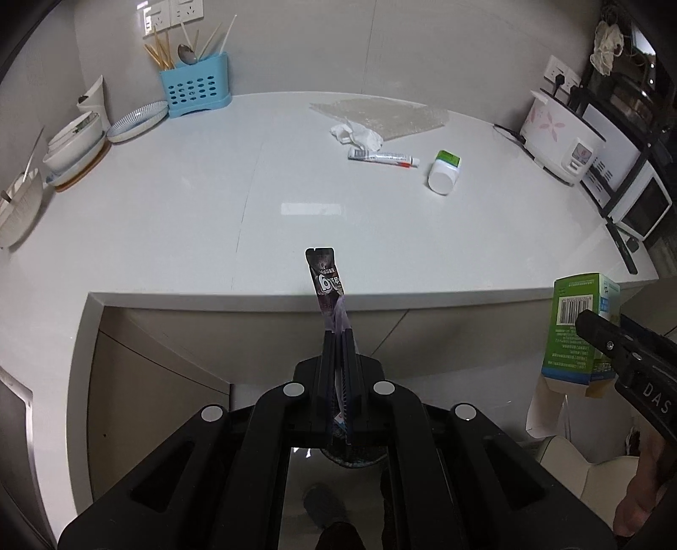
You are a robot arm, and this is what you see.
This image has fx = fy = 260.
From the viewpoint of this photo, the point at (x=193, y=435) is 5.0 cm away.
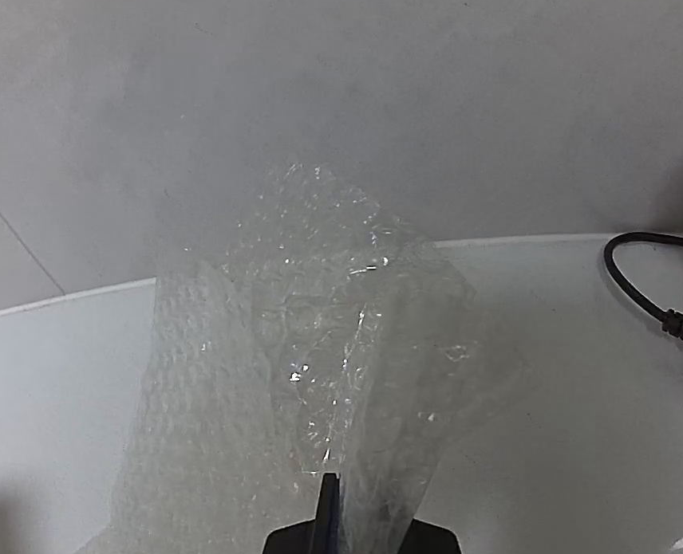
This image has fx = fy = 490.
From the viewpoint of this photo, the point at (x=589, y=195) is 28.4 cm away.
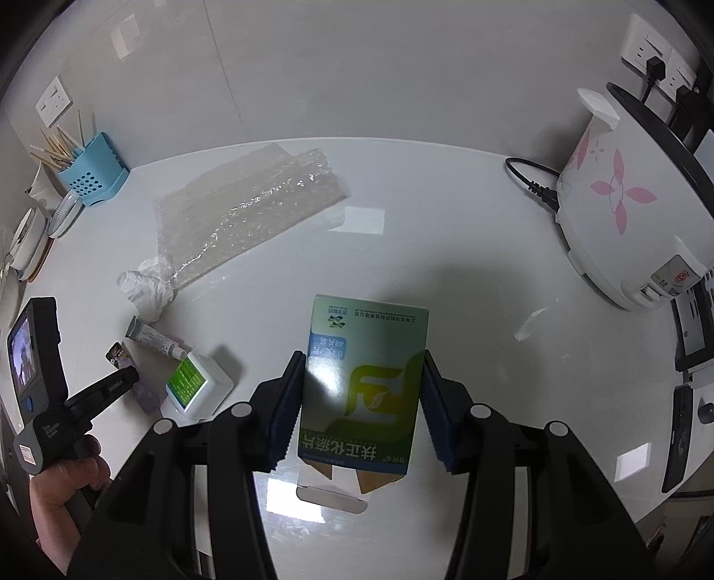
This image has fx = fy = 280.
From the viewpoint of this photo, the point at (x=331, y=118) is 33.0 cm away.
